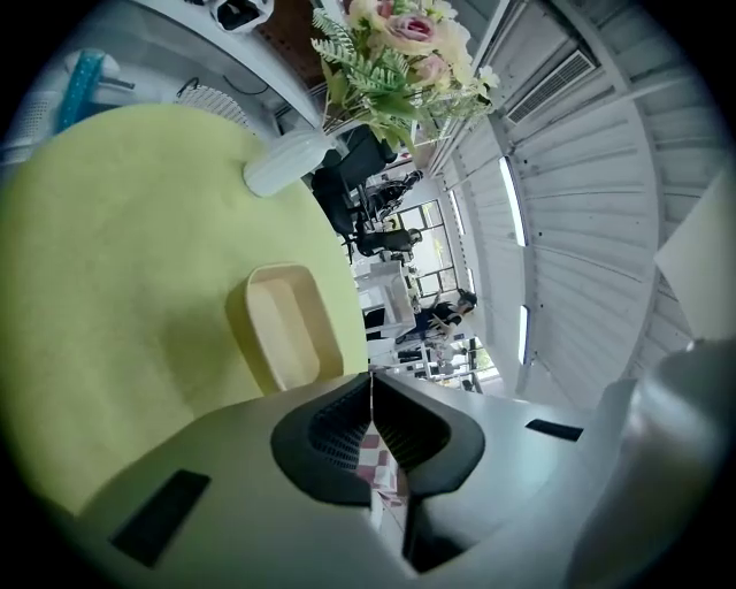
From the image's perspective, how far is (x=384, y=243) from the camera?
2287 mm

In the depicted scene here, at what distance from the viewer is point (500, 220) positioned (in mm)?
3002

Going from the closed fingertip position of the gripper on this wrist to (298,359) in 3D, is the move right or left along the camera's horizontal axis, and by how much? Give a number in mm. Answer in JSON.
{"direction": "left", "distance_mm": 107}

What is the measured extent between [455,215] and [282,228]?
5.285 m

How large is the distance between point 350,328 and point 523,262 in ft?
10.818

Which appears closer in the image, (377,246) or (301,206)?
(301,206)

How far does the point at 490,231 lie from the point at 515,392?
413.3cm

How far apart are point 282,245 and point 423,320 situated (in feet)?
6.440

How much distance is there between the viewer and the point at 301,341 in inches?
9.35

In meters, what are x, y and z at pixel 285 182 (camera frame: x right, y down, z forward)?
(-0.118, -0.155, 0.210)

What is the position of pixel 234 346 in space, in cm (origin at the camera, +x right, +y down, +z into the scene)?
(-13.6, 5.6, 14.5)

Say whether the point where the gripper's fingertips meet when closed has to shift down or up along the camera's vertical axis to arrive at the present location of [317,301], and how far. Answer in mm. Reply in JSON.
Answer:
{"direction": "up", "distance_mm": 39}

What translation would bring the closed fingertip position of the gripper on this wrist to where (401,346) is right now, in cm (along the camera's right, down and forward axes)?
(42.5, 68.9, 213.0)

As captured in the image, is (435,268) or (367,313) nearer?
(367,313)

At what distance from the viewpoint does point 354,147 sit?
3.853 ft

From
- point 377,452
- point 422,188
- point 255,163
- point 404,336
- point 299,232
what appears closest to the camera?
point 255,163

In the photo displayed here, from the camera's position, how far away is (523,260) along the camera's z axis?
2321 millimetres

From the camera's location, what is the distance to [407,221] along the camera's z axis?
15.794 feet

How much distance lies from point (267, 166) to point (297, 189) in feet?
0.537

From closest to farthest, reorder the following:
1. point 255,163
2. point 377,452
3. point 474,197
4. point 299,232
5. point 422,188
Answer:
point 255,163
point 299,232
point 377,452
point 474,197
point 422,188

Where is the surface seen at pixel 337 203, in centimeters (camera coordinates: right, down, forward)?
(-28.1, -78.1, 143.2)

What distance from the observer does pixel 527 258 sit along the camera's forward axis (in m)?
2.296

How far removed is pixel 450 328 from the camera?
1.909 meters

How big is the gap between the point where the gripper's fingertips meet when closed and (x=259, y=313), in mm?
159

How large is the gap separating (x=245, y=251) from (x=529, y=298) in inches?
150.52

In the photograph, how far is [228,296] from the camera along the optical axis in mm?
152

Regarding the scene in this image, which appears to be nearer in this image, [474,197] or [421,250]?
[474,197]
